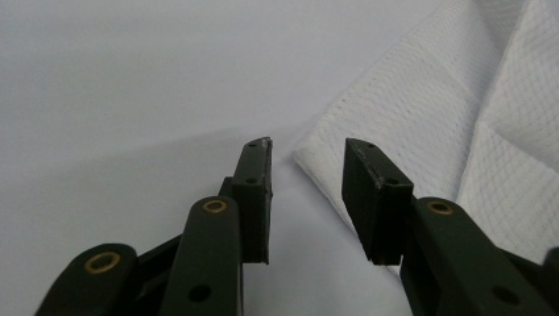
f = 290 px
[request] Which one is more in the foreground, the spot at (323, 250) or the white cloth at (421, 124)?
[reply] the spot at (323, 250)
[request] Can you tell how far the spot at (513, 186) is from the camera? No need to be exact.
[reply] 7 inches
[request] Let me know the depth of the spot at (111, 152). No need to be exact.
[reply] 4 inches
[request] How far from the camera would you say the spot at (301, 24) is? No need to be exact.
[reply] 7 inches
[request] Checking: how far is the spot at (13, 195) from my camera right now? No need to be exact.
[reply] 4 inches
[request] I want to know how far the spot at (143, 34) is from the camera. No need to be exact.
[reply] 5 inches
